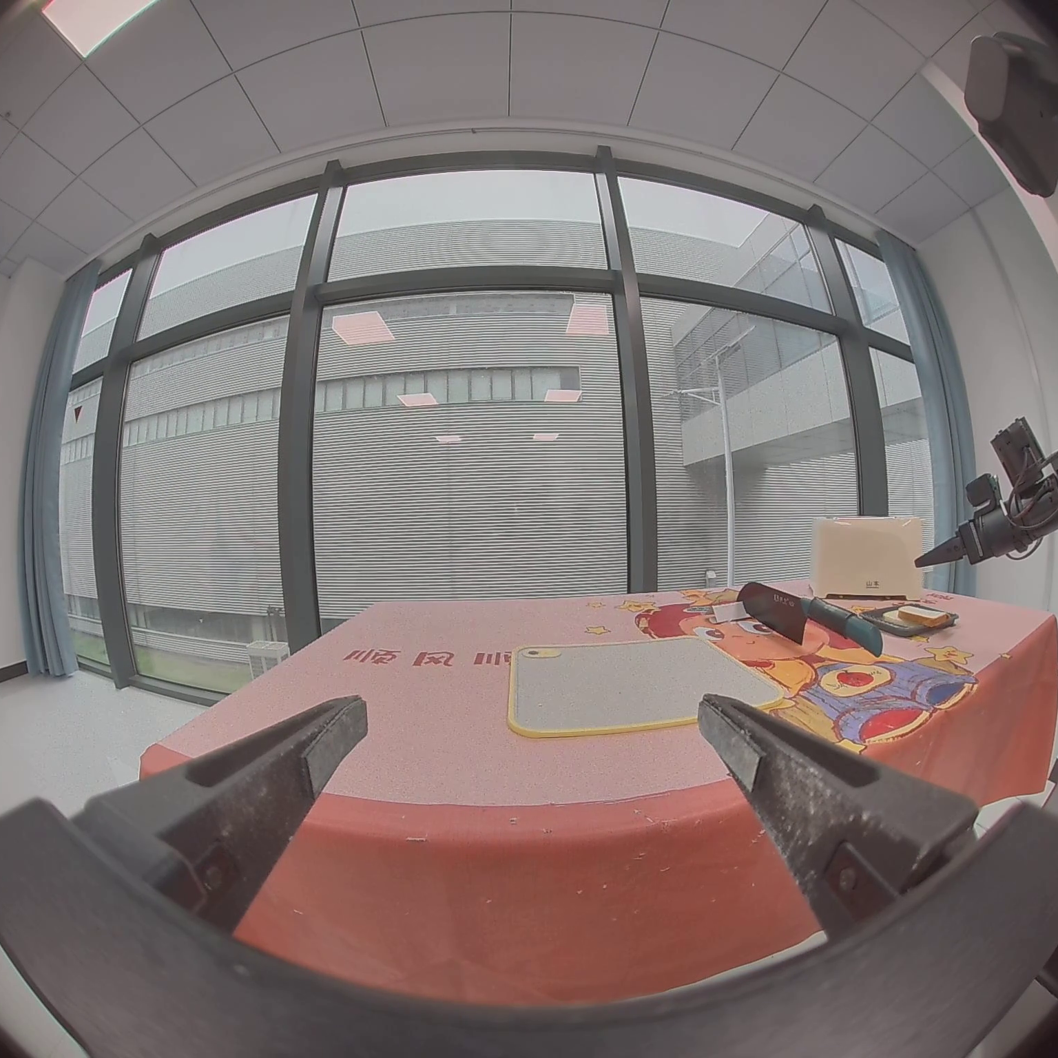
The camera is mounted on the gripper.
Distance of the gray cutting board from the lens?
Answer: 0.341 m
